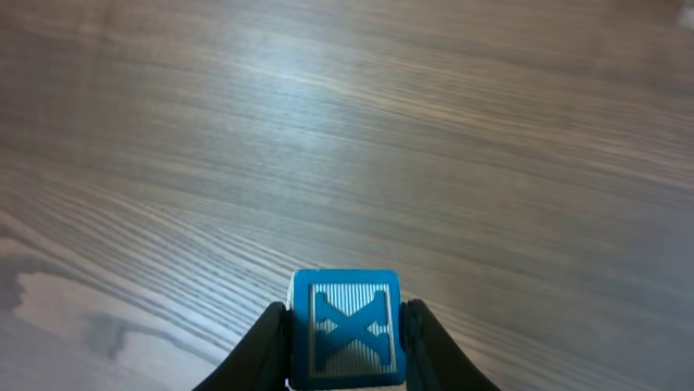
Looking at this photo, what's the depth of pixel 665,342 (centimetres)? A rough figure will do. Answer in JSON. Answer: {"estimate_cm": 22}
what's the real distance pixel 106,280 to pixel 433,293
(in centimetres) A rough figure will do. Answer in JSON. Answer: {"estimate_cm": 28}
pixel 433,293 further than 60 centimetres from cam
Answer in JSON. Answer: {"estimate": false}
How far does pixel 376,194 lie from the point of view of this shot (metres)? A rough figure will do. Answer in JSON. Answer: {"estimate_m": 0.25}
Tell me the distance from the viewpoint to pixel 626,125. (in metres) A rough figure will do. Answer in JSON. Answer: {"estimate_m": 0.21}
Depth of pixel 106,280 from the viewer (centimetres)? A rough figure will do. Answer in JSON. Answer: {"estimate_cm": 31}
